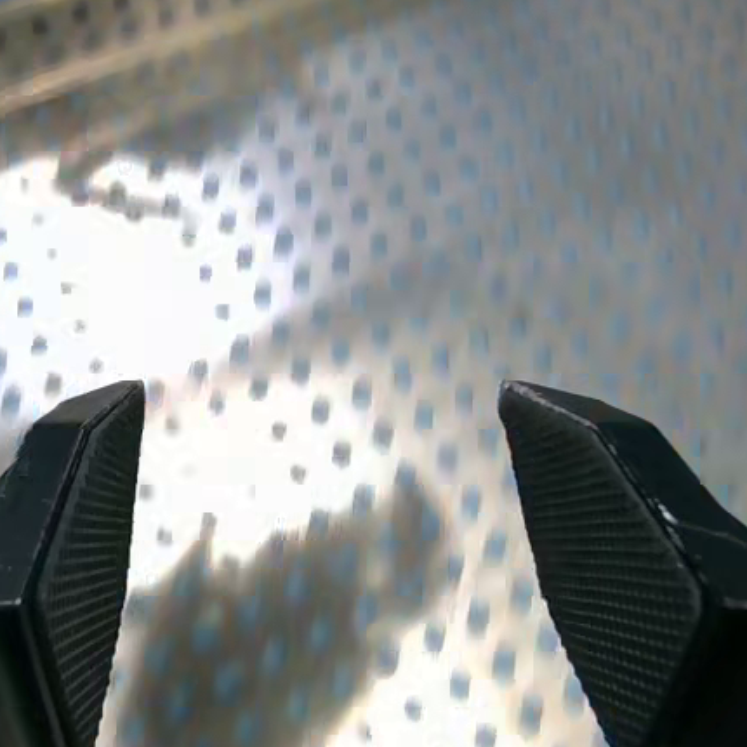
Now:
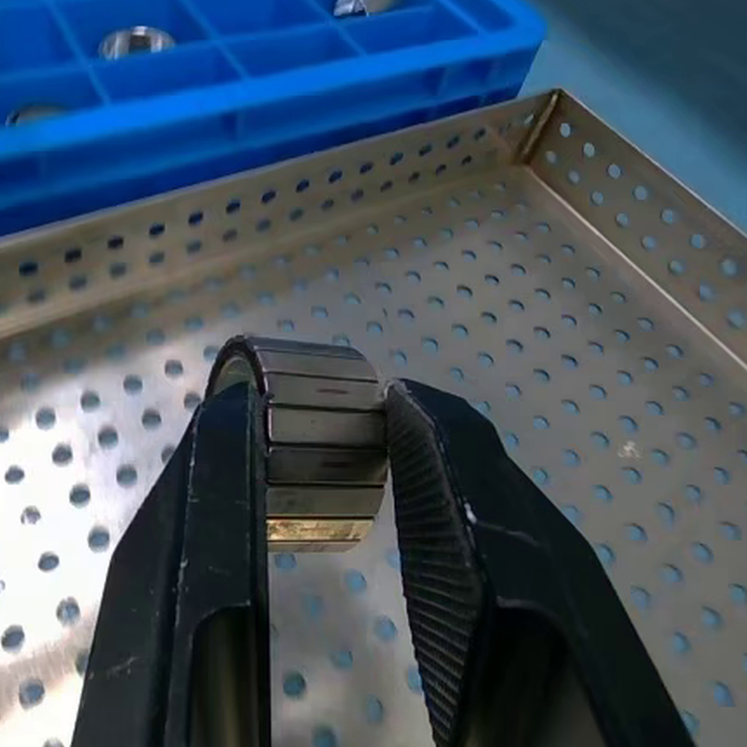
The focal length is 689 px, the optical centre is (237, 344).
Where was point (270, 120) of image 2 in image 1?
out of view
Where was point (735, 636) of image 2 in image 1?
out of view
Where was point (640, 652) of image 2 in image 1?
on the gripper
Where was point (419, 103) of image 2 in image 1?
out of view
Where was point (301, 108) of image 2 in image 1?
out of view
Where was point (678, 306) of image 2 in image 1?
out of view
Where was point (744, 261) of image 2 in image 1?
out of view
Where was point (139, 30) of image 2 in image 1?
out of view
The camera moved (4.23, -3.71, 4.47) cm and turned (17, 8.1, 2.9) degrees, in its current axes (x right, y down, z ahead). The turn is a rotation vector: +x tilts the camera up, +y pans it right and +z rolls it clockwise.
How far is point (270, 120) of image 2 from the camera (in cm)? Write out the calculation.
In image 1: out of view, so can't triangulate
Depth ≈ 24.7 cm
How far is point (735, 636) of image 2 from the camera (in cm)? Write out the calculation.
In image 1: out of view, so can't triangulate
Depth ≈ 19.6 cm
